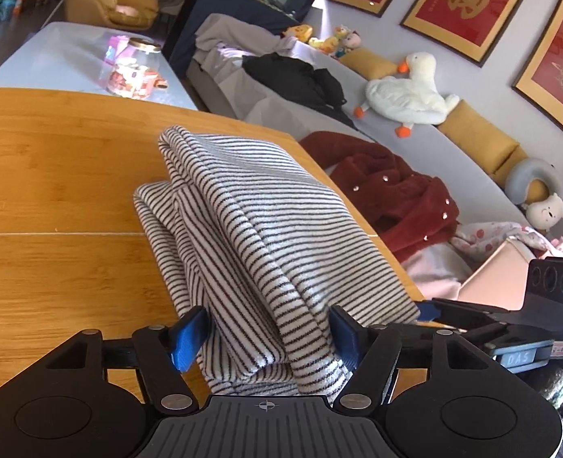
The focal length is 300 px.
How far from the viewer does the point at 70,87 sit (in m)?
0.54

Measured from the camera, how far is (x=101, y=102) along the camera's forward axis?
0.32 m

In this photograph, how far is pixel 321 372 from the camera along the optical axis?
125mm

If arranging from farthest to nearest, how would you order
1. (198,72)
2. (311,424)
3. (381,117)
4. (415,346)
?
(198,72) > (381,117) > (415,346) > (311,424)

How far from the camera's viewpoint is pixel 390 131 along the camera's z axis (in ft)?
4.92

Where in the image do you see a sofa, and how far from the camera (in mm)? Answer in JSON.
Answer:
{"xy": [386, 135], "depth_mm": 1508}

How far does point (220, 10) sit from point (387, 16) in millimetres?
1276

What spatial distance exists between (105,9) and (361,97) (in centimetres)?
183.0

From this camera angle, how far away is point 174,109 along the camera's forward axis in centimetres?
40.7

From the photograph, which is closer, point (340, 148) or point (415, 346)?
point (415, 346)

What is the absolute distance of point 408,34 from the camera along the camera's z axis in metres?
1.61

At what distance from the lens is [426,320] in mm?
247

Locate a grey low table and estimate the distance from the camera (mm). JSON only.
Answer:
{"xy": [74, 52], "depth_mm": 709}

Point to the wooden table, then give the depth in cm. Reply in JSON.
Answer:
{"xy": [41, 223], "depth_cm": 16.3}

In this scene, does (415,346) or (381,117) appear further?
(381,117)

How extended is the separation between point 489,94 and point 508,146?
33.7cm

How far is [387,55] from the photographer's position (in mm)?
1750

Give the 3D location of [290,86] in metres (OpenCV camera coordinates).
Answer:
(0.048, -0.684, 1.352)

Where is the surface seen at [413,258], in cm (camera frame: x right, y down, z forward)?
(36.1, 7.8, 77.2)

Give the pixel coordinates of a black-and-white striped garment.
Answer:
(248, 232)

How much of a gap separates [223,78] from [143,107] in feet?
4.64
